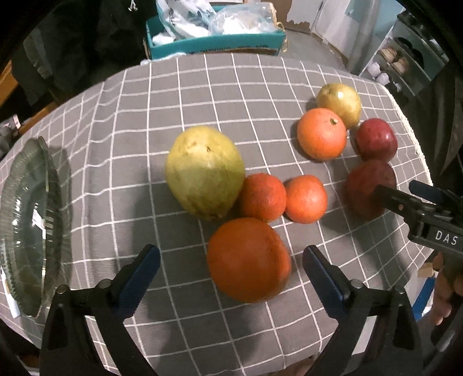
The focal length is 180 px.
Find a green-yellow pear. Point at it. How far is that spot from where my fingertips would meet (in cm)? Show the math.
Where the fingertips would meet: pixel (229, 241), depth ≈ 13.1 cm
Green-yellow pear: pixel (205, 171), depth ≈ 11.3 cm
Ahead = object depth − fingertip depth = 11.3 − 13.1 = -1.8 cm
Right of the fingertips ≈ -1.6 cm
Down from the fingertips ≈ -5.0 cm
Straight-line distance = √(ahead² + right² + down²) = √((-1.8)² + (-1.6)² + (-5.0)²) = 5.5 cm
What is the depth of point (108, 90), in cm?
17.4
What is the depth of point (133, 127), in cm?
16.7
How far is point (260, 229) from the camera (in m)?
0.12
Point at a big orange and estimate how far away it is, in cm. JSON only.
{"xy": [248, 260], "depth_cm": 10.0}
